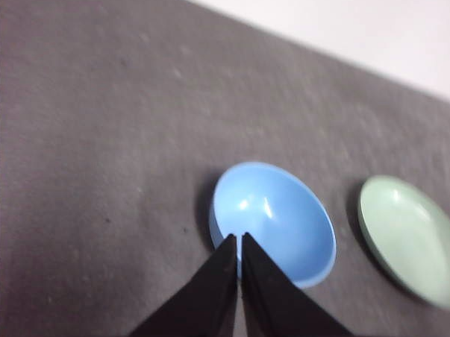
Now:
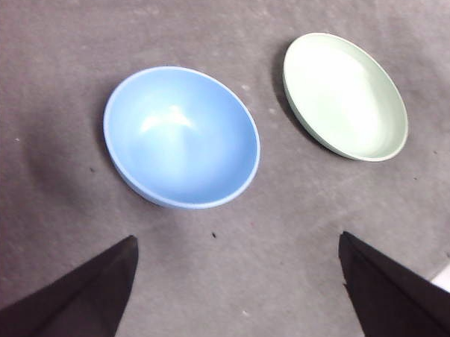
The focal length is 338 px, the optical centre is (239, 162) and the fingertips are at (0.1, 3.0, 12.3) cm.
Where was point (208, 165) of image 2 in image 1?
[282, 256]
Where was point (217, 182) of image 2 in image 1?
[290, 270]
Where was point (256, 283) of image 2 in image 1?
out of view
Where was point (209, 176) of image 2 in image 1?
[281, 265]
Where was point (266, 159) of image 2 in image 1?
[333, 272]
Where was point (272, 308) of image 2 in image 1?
out of view
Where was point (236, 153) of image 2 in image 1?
[312, 251]
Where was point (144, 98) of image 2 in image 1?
[244, 186]
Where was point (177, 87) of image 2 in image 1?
[272, 184]
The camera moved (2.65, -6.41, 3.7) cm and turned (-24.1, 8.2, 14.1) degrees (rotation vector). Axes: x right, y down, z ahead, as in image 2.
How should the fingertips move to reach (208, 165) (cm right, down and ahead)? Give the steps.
Match in image 1: (282, 256)
Lens distortion: small
With the camera's turn undone = (282, 256) rotated by (24.1, -8.2, -14.1) degrees = (236, 105)
Shift in y = 105 - 165 = -60 px
Pixels from centre = 105 - 162 = -57 px
Depth = (focal length * move down - pixels from centre * move ahead) / shift = (338 * (-6.41) - (-57) * 3.7) / (-60) = (-2166.58 - (-210.9)) / (-60) = -1955.68 / (-60) = 32.6 cm
Right of the camera = (x - centre x) * depth / focal length = (208 - 239) * 32.6 / 338 = -3.0 cm
Down from the camera = (y - centre y) * depth / focal length = (165 - 162) * 32.6 / 338 = 0.3 cm
Offset = (right, down, depth) - fingertips = (-3.0, 0.3, 32.6) - (0.1, 3.0, 12.3) = (-3.1, -2.7, 20.3) cm
Would closing now pinch that exact spot? no
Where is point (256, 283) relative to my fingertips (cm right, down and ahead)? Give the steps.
Match in image 1: out of view, so can't triangulate
Depth by eye ~ 32.0 cm
Right of the camera = (x - centre x) * depth / focal length = (256 - 239) * 32.0 / 338 = 1.6 cm
Down from the camera = (y - centre y) * depth / focal length = (283 - 162) * 32.0 / 338 = 11.5 cm
Offset = (right, down, depth) - fingertips = (1.6, 11.5, 32.0) - (0.1, 3.0, 12.3) = (1.5, 8.5, 19.7) cm
Would closing now pinch that exact spot? no
